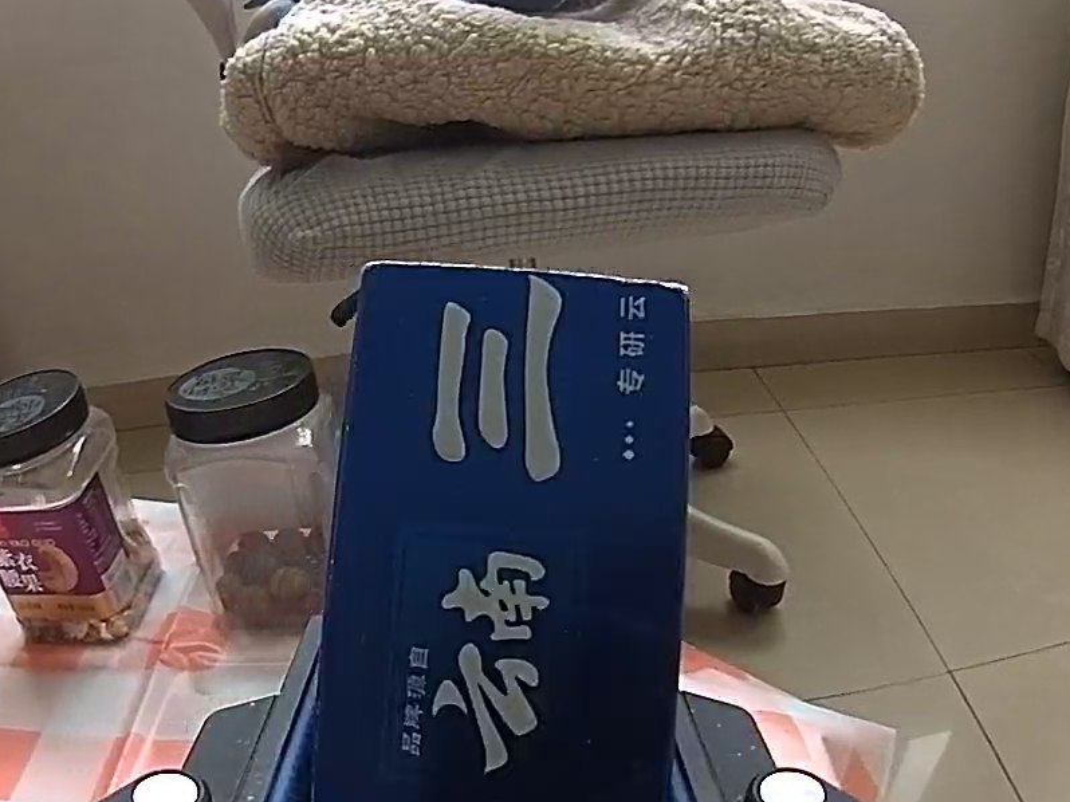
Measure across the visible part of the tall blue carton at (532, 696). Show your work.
Real size ~ 3.9 cm
Edge pixels: (320, 681), (673, 707)
Apparent size = sqrt((673 - 320)**2 + (707 - 681)**2) = 354 px
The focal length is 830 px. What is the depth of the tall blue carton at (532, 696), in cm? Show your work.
Distance from the camera = focal length * real size / apparent size = 830 * 3.9 / 354 = 9.1 cm
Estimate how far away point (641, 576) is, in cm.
8.8
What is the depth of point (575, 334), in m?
0.092
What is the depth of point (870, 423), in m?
1.177
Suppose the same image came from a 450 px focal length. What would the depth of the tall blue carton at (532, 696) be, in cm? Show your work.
Distance from the camera = focal length * real size / apparent size = 450 * 3.9 / 354 = 5.0 cm
